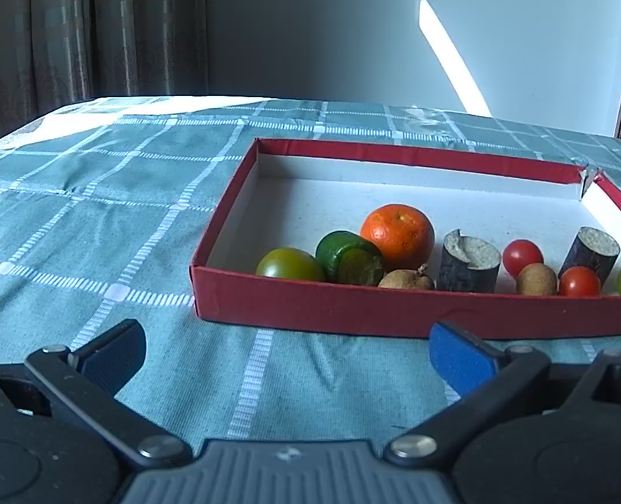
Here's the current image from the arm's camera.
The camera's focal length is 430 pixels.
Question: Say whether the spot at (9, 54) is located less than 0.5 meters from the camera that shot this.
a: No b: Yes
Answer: a

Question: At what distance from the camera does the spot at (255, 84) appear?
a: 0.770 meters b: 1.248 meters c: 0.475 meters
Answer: b

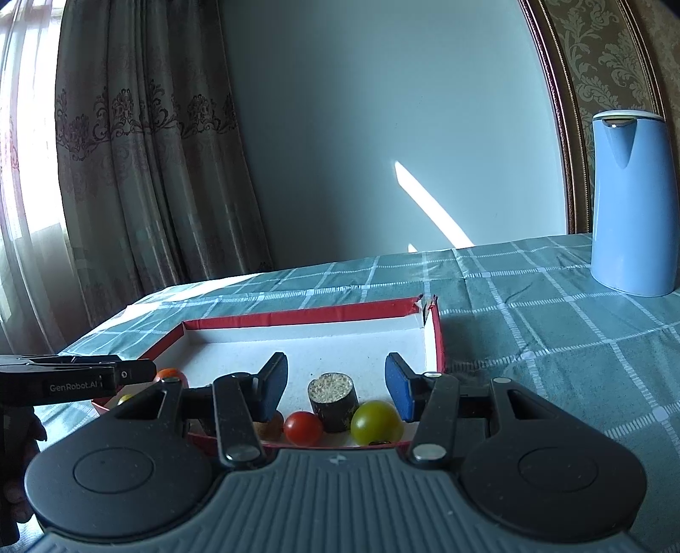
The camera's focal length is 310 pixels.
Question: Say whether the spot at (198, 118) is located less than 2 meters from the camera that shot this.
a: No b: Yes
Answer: b

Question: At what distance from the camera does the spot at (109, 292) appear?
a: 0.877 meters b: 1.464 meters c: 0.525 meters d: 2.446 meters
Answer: a

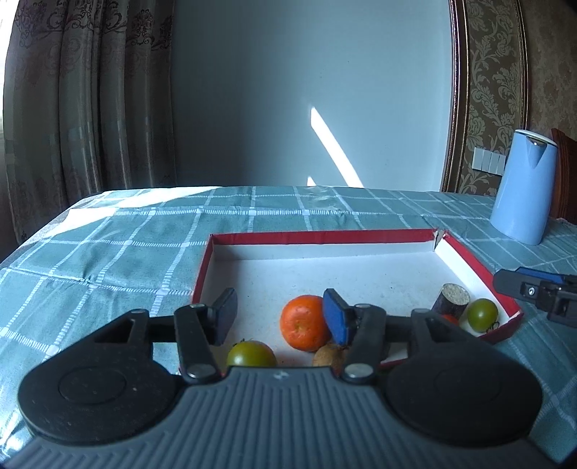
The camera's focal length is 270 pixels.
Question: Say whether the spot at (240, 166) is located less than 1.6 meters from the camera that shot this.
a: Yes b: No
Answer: a

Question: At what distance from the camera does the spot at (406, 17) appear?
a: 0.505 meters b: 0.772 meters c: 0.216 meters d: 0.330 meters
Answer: b

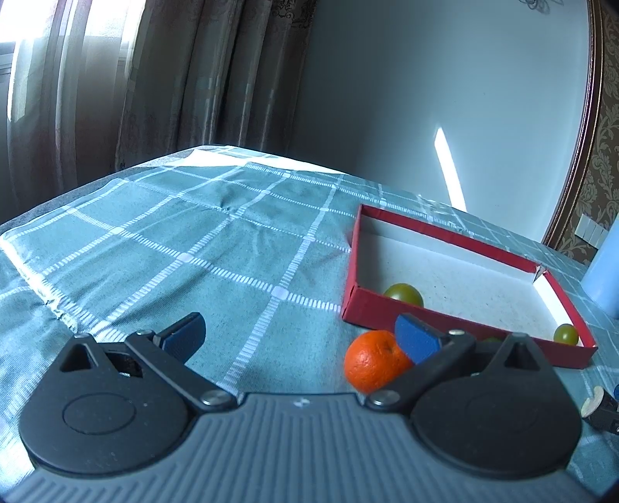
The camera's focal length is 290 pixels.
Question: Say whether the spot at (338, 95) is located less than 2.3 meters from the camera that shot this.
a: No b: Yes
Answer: b

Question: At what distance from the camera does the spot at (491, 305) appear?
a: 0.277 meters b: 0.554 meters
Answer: a

